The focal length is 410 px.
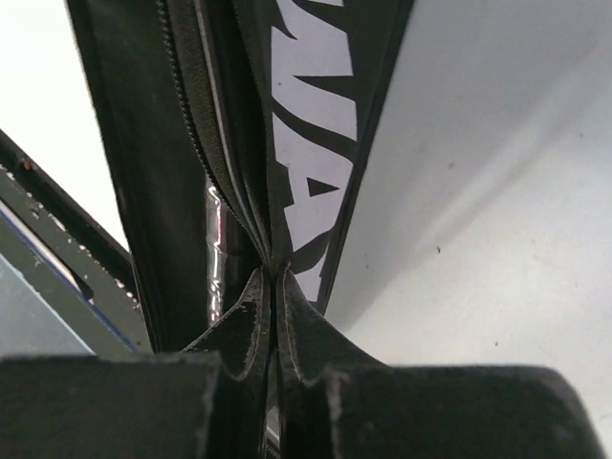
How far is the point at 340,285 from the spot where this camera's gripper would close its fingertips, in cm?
12.3

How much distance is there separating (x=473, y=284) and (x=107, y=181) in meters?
0.283

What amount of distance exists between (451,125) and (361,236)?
79 millimetres

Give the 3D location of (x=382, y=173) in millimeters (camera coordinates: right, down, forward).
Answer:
(41, -30, 227)

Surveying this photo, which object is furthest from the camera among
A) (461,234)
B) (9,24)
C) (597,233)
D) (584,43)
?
(9,24)

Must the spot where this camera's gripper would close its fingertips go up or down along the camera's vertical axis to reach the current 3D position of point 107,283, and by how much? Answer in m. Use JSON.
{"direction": "down", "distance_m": 0.034}

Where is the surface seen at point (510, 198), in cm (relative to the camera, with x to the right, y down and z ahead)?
(9.8, -1.5, 20.4)

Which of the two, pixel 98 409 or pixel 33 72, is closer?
pixel 98 409

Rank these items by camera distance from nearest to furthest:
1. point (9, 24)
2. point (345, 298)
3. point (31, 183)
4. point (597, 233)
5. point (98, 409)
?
point (98, 409)
point (597, 233)
point (345, 298)
point (9, 24)
point (31, 183)

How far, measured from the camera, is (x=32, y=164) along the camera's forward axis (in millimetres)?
377

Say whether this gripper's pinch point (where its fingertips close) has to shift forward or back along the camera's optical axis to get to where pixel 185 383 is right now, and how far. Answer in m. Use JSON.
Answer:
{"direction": "back", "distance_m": 0.117}

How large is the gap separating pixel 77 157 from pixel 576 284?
14.21 inches

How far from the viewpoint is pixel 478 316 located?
233 mm

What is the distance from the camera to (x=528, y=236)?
207 millimetres

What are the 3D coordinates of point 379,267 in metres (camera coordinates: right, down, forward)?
(0.043, 0.022, 0.249)

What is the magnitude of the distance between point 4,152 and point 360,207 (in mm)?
386

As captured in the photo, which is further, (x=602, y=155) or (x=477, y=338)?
(x=477, y=338)

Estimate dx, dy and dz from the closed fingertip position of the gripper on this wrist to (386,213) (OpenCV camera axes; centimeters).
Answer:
(5.7, -2.6, 8.6)

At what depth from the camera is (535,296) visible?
21.6cm

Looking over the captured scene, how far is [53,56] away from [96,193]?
0.367 feet

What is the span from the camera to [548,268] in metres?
0.208

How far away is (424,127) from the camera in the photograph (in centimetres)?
20.9

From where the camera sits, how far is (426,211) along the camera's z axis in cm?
22.5

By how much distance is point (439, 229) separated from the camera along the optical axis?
0.739ft

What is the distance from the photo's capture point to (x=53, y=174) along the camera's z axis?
363mm

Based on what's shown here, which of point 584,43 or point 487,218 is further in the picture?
point 487,218
